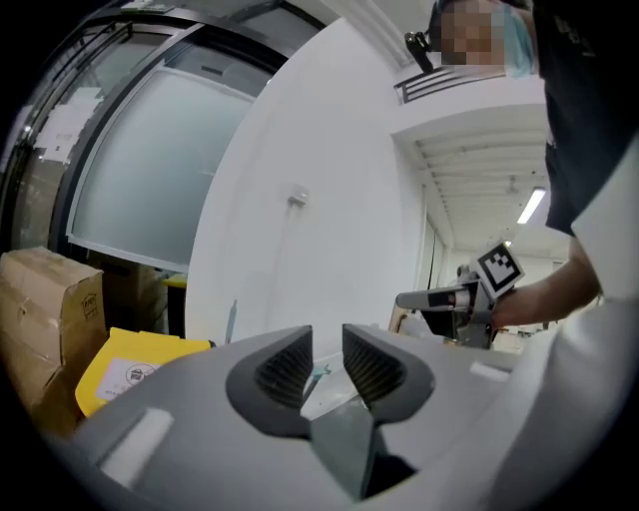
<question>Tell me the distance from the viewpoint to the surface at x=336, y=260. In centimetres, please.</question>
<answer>88.7 centimetres</answer>
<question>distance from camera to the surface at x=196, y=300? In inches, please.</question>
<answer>17.4 inches</answer>
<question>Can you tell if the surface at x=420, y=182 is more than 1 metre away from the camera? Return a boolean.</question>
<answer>True</answer>
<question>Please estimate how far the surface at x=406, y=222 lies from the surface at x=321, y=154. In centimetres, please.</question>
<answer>124.5 centimetres</answer>
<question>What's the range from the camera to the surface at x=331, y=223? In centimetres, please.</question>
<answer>84.1 centimetres</answer>
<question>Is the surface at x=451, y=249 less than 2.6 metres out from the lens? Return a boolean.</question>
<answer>False</answer>
